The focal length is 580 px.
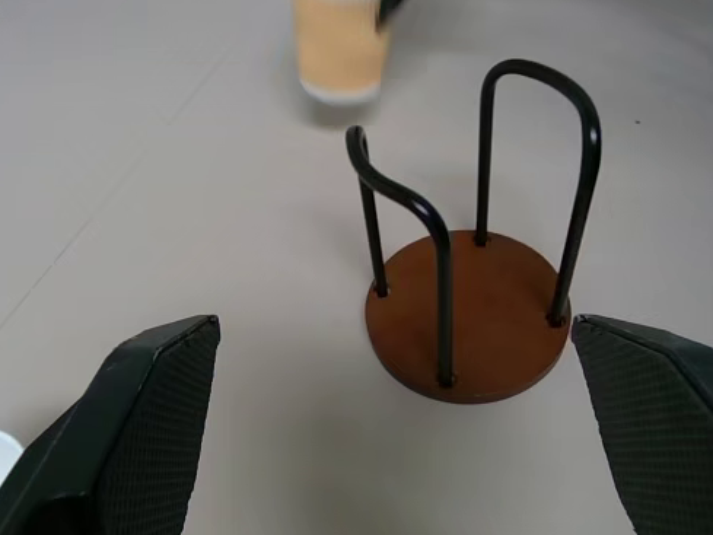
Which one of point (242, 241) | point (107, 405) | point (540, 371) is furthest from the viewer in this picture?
point (242, 241)

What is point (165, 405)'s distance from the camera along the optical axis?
7.5 centimetres

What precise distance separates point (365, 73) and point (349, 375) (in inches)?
7.57

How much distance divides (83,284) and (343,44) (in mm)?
220

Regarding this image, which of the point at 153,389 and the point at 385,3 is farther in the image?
the point at 385,3

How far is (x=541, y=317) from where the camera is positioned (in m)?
0.289

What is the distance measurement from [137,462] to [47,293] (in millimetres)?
341

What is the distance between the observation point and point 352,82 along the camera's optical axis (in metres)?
0.367

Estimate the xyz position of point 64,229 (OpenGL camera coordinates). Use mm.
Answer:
(-204, 27, -395)

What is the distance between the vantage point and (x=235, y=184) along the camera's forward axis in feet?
1.296

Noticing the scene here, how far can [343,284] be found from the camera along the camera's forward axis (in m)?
0.325

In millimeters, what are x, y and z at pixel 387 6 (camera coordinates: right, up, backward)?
(17, 151, -337)

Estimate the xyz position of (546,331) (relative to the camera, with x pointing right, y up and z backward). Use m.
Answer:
(0.092, -0.032, -0.284)

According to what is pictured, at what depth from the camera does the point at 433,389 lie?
0.885 feet

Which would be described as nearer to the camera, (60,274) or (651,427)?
(651,427)

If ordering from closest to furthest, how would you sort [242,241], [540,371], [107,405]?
[107,405], [540,371], [242,241]

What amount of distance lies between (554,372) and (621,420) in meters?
0.196

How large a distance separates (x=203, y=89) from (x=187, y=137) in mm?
60

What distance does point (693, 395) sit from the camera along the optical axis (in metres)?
0.070

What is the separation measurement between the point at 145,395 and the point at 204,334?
0.091ft

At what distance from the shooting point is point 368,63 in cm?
36.2

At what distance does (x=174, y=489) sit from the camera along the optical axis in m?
0.078

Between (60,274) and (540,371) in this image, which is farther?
(60,274)
